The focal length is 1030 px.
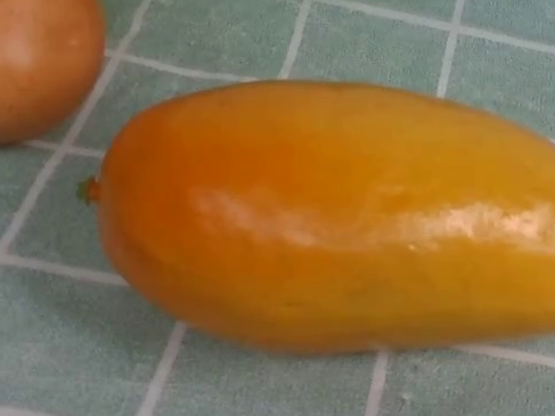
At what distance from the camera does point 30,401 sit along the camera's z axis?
0.239 meters

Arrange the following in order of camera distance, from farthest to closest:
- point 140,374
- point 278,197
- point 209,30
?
1. point 209,30
2. point 140,374
3. point 278,197

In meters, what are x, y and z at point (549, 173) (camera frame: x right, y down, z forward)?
(0.059, -0.007, 0.221)

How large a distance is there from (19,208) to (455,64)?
0.133 metres

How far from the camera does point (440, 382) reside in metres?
0.241

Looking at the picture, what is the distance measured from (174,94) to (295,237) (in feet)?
0.363

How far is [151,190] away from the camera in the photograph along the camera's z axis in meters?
0.218

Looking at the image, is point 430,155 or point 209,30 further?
point 209,30

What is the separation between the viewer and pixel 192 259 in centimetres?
21.4

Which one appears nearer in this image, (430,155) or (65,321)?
(430,155)

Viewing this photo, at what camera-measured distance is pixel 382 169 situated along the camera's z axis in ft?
0.694

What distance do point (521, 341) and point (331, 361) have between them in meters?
0.047

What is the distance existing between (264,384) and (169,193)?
5.3 centimetres

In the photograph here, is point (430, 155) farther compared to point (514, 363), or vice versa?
point (514, 363)

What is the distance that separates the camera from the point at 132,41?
1.056 feet

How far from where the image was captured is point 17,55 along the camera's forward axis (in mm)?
258

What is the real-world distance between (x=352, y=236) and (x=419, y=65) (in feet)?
0.405

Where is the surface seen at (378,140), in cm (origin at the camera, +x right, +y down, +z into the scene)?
(2.1, -1.4, 21.6)

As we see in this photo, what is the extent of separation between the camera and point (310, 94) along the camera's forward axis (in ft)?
0.760

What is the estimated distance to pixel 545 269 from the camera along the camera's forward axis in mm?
215

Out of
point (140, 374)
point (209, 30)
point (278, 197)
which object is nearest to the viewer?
point (278, 197)

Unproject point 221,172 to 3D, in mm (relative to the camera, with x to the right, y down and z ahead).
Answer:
(-11, -7, 213)

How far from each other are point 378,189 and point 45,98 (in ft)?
0.323
